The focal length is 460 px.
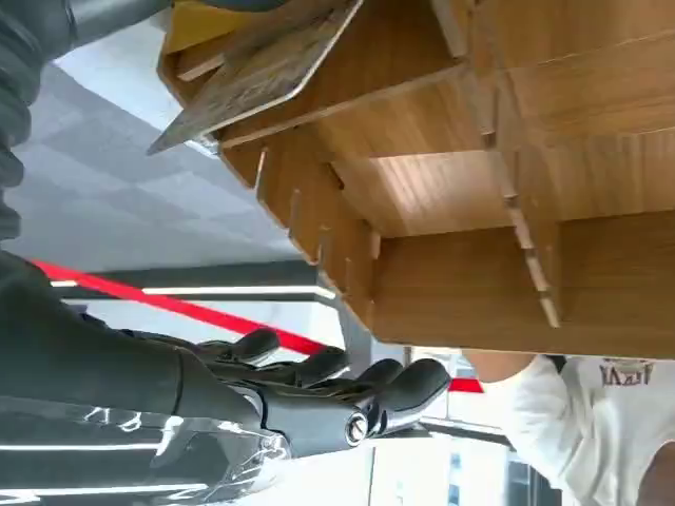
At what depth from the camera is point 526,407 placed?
748 millimetres

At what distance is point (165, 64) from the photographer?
0.164m

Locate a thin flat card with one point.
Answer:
(248, 80)

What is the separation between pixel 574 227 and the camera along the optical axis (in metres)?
0.217

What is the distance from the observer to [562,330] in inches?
8.04

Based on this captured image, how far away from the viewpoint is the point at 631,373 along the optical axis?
0.695 metres
